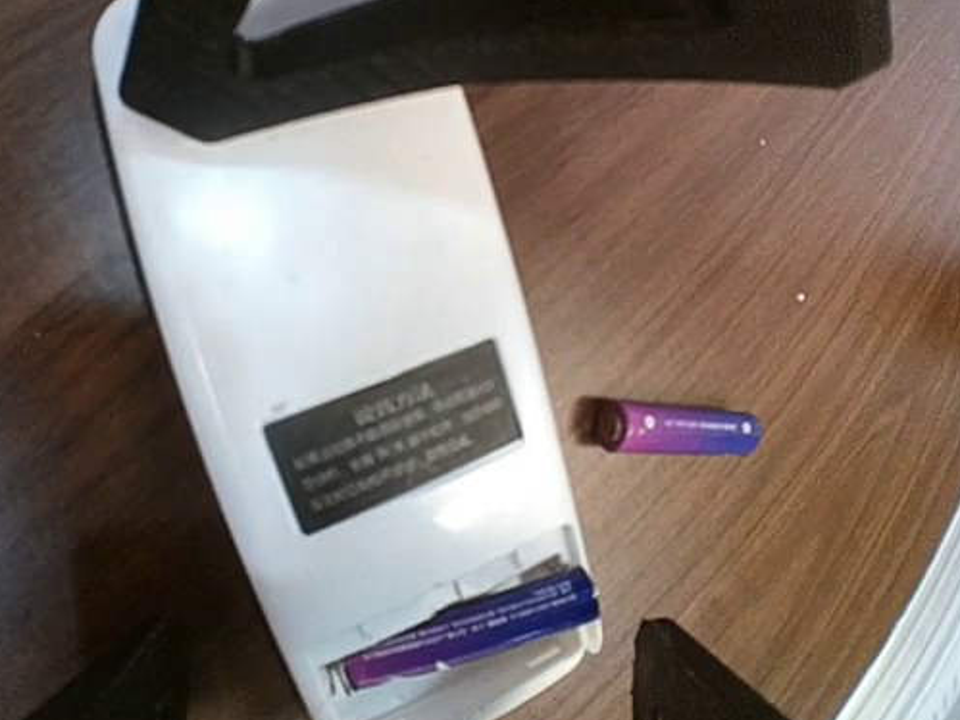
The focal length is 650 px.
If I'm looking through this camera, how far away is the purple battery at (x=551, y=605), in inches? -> The purple battery at (x=551, y=605) sits about 3.8 inches away.
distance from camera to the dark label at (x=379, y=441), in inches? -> 3.5 inches from the camera.
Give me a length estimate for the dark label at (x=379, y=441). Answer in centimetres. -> Somewhere around 3.6 centimetres.
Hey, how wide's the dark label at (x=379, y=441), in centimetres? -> Around 1.6 centimetres, I'd say.
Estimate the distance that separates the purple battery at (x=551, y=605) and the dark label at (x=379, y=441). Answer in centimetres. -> Roughly 4.0 centimetres.
